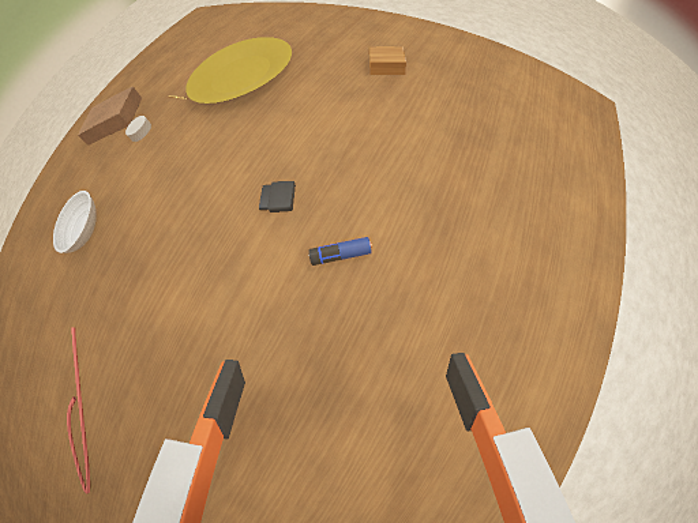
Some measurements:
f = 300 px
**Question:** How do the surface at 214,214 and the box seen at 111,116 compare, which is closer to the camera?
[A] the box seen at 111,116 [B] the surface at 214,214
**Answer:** [B]

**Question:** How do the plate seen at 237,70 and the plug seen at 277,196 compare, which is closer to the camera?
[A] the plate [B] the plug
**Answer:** [B]

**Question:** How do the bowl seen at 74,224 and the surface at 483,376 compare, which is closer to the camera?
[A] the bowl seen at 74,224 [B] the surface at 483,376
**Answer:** [B]

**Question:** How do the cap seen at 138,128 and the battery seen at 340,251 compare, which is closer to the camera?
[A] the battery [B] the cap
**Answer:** [A]

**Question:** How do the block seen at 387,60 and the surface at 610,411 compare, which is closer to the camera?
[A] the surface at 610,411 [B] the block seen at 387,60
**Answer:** [B]

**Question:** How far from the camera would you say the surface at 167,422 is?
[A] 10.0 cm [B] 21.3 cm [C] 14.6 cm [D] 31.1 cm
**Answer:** [B]

